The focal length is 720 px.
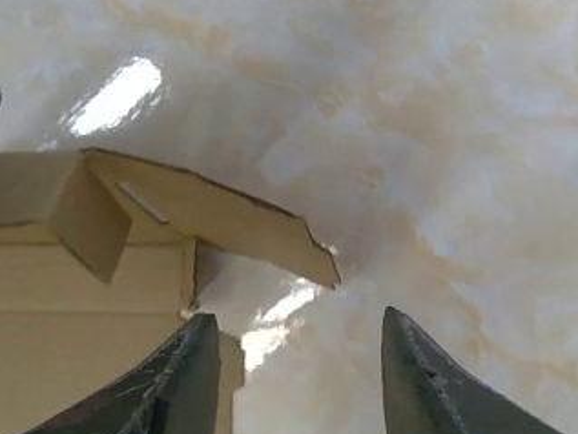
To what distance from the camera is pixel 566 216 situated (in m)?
0.227

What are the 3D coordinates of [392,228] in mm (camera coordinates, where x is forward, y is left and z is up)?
(234, -34, -4)

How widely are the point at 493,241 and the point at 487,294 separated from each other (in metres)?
0.017

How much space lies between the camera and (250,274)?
239mm

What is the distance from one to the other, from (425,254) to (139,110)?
4.35 inches

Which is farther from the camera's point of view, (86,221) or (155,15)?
(155,15)

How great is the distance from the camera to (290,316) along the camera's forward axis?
9.29 inches

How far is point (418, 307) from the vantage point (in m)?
0.230

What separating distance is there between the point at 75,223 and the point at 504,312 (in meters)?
0.137

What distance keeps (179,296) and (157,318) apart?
10 mm

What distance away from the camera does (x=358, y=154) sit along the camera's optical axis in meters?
0.239

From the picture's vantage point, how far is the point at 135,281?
245 mm

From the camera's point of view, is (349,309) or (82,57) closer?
(349,309)

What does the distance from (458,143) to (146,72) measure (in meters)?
0.111

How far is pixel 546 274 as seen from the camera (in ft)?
0.740

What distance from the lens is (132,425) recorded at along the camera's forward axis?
8.7 centimetres

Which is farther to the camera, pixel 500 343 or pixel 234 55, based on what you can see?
pixel 234 55

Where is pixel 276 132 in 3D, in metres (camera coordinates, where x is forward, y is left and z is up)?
(0.244, 0.004, 0.029)

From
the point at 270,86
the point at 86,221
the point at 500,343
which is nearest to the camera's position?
the point at 86,221

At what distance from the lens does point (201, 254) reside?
24.3 cm

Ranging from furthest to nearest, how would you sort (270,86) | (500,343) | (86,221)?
(270,86) > (500,343) > (86,221)

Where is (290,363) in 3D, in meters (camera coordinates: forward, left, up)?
(0.234, -0.001, -0.048)

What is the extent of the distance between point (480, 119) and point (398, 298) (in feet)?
0.213
